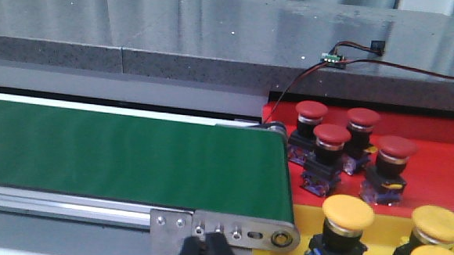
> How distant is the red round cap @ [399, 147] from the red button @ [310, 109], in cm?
10.7 cm
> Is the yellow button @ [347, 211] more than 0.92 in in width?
Yep
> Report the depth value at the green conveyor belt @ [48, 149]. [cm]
36.1 cm
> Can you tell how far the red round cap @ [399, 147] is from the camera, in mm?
381 mm
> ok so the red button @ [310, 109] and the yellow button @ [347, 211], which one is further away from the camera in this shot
The red button
